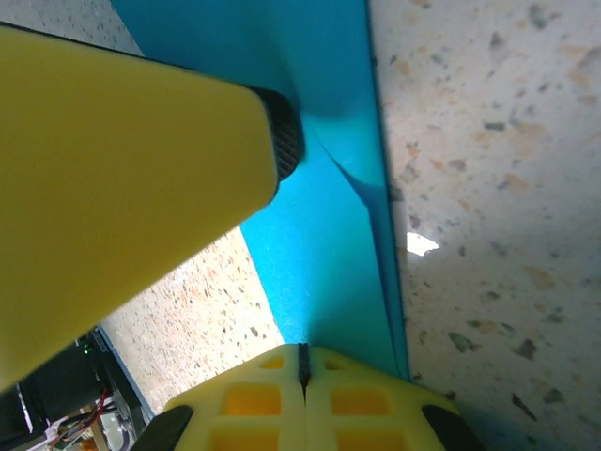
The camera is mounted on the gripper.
1. How far into the scene is point (x=129, y=363), counting from the camera? Tell me briefly.
The depth of point (x=129, y=363) is 317 millimetres.
2. Seen from the camera, which is farther off, point (x=93, y=405) or point (x=356, y=286)? Tell me briefly.
When point (x=93, y=405) and point (x=356, y=286) are compared by camera distance, the farther is point (x=93, y=405).
3. Of point (x=385, y=350) and point (x=190, y=133), is the latter farther from the camera?
No
4. Need to know the nearer one: point (x=24, y=15) or point (x=311, y=120). Tell me briefly.
Comparing how far point (x=24, y=15) and point (x=311, y=120) are from the camera, the nearer is point (x=311, y=120).
5. Straight-line distance, point (x=356, y=286) to point (x=93, y=405)? Tell me briefly.
The real-world distance between point (x=356, y=286) and point (x=93, y=405) is approximately 443 millimetres.
